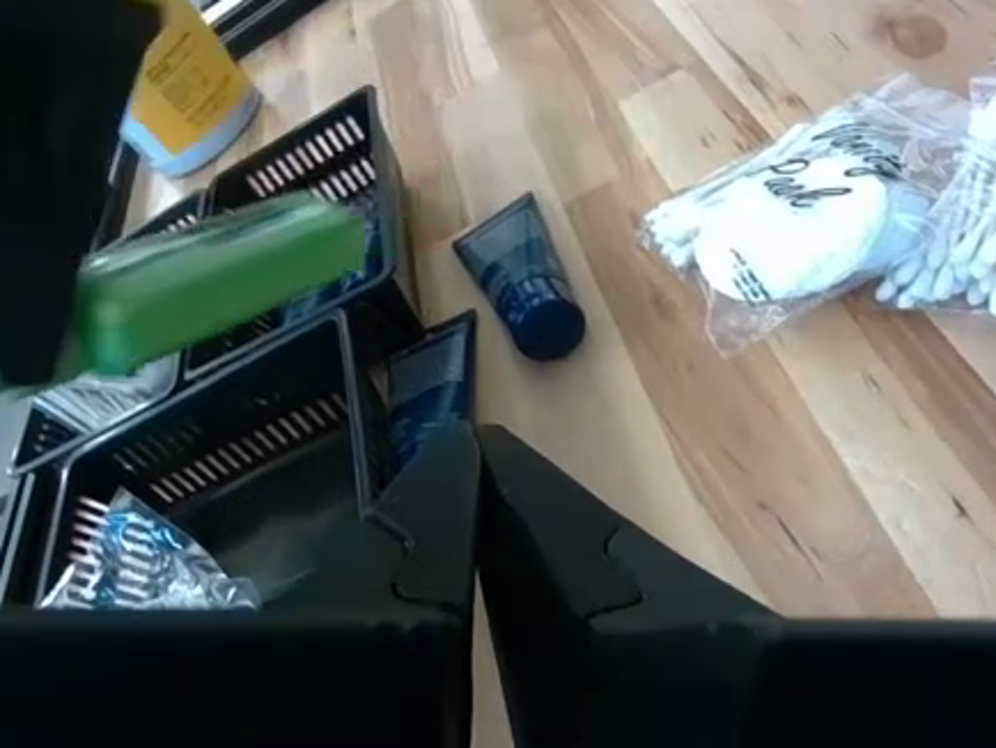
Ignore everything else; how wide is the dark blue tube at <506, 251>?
roughly 30 millimeters
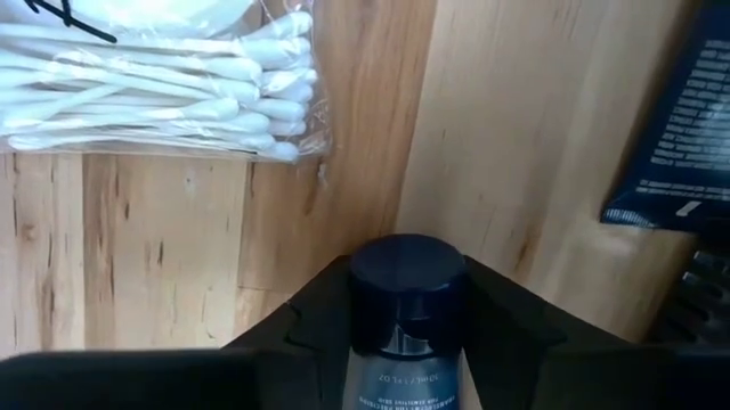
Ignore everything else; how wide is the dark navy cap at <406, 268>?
roughly 26 millimeters
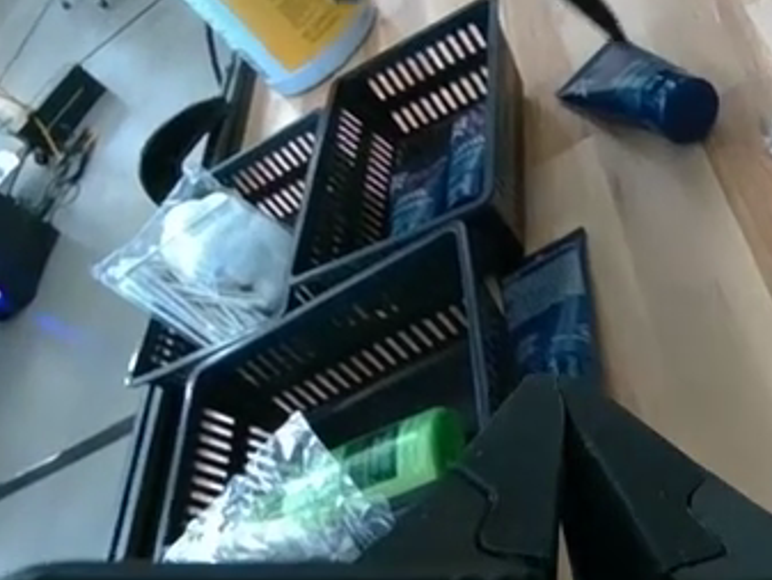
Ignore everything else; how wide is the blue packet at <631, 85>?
roughly 31 millimeters
